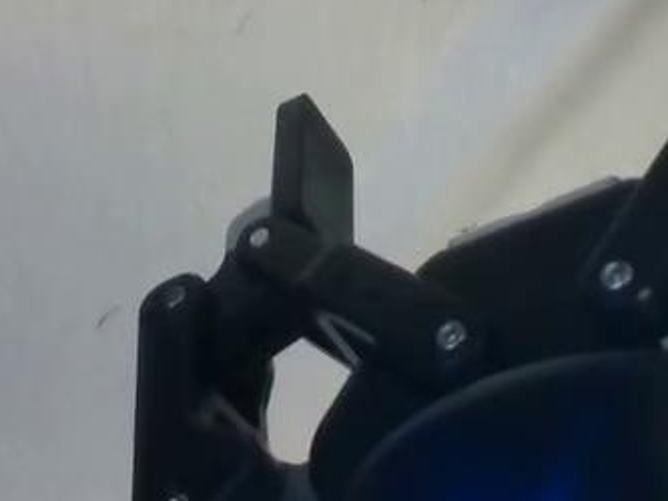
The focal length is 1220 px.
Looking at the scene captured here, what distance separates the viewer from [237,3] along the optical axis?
0.55 meters

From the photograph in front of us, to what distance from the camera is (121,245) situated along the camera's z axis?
61.9cm

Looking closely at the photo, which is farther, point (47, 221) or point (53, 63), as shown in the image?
point (47, 221)

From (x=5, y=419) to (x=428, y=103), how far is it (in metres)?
0.29

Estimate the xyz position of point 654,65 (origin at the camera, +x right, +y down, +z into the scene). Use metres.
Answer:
(0.154, -0.089, 0.580)

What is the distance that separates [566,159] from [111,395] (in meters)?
0.28

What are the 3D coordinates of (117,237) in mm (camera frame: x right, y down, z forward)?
(-109, -7, 616)

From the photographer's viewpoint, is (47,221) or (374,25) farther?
(47,221)

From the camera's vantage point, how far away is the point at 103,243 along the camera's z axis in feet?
2.03

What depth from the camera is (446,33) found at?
56.5 centimetres

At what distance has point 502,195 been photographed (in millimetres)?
612

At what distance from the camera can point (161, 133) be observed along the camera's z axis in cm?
58.7

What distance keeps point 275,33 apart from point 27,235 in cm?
16.5

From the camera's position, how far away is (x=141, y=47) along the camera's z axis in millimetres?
563

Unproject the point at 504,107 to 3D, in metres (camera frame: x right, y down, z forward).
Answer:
(0.083, -0.069, 0.586)

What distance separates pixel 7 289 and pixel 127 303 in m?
0.06

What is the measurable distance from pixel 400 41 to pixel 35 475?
32.7 centimetres

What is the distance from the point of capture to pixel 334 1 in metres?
0.55

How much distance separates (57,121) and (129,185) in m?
0.05

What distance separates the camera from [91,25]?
556 mm
